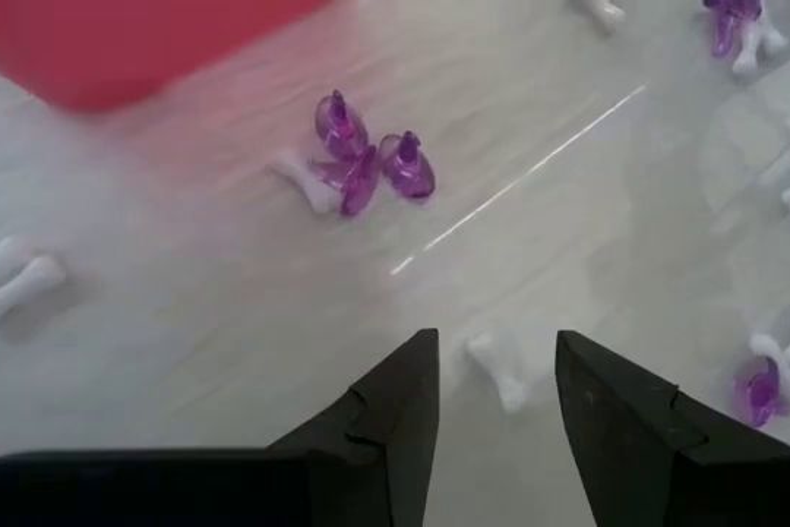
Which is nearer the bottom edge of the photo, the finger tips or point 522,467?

Point 522,467 is closer to the bottom edge than the finger tips.

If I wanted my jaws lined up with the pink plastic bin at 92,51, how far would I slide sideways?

4.1 in to the left to line up with the pink plastic bin at 92,51.

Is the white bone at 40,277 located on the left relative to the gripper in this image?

yes

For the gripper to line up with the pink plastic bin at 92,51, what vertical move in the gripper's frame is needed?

Move 2.6 in up.

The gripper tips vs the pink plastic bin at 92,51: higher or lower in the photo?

The gripper tips are lower in the photo.

